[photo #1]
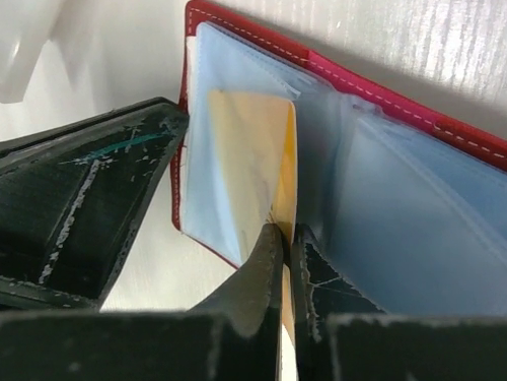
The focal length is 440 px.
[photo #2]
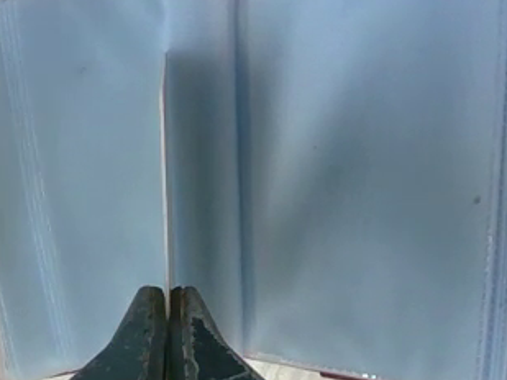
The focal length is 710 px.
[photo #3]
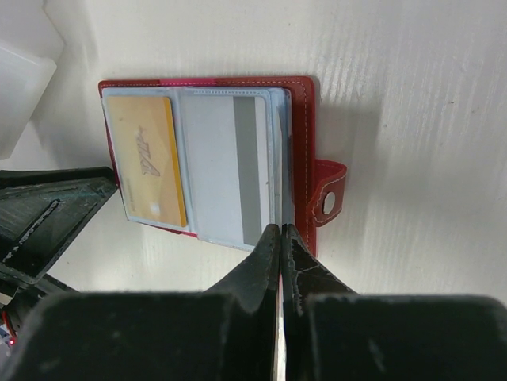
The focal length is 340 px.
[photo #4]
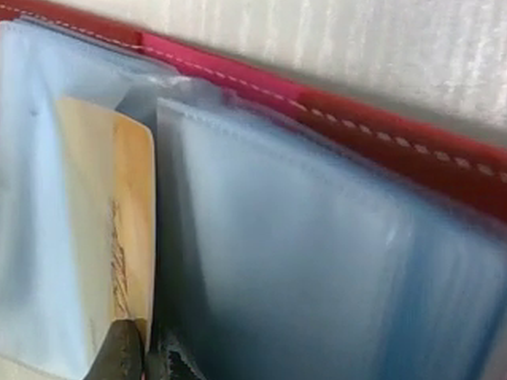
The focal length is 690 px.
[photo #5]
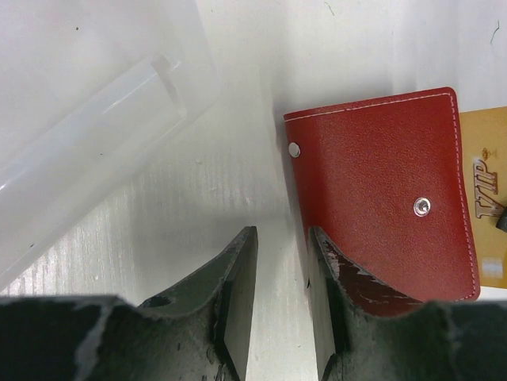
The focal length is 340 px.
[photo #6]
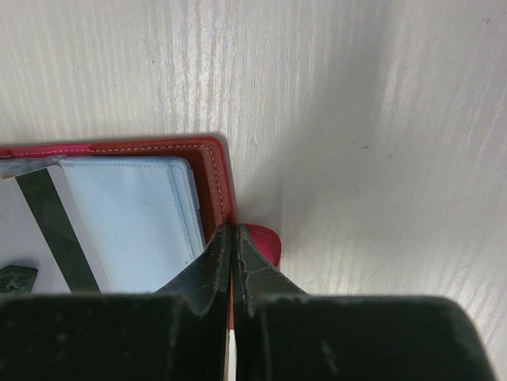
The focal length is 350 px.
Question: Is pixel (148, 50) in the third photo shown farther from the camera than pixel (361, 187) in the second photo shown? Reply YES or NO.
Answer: YES

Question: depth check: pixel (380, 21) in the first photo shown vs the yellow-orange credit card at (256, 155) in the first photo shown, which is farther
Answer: the yellow-orange credit card at (256, 155) in the first photo shown

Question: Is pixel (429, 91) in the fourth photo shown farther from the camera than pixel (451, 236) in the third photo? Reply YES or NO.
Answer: NO

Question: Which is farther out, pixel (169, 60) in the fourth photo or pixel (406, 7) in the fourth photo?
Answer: pixel (169, 60) in the fourth photo

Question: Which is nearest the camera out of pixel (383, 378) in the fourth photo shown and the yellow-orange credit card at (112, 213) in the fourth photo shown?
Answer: pixel (383, 378) in the fourth photo shown

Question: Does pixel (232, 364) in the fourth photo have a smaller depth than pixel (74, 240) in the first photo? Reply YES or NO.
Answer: YES

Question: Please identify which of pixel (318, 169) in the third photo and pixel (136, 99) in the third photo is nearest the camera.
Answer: pixel (318, 169) in the third photo

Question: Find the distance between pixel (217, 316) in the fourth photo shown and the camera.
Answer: 5.4 inches

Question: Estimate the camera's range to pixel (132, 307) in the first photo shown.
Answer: 11.5 inches

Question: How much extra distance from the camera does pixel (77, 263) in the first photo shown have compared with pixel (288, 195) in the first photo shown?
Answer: 1.5 inches

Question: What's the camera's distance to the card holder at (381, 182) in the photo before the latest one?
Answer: 5.8 inches

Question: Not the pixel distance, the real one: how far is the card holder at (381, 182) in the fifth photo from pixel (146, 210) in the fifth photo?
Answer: 3.9 inches

